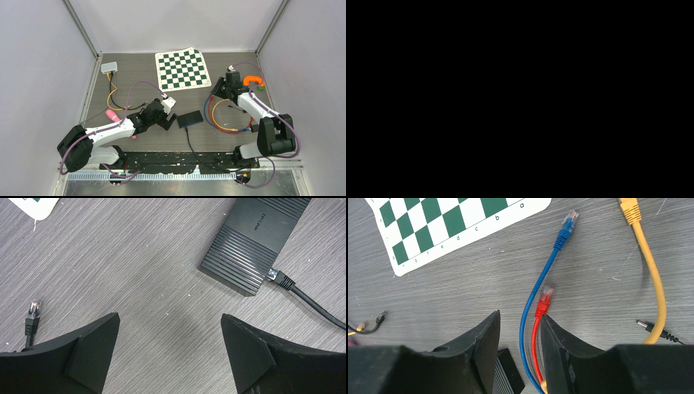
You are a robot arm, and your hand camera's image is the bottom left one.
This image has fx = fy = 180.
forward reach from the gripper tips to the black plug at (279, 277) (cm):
5
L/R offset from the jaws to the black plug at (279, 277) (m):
right: 0.12
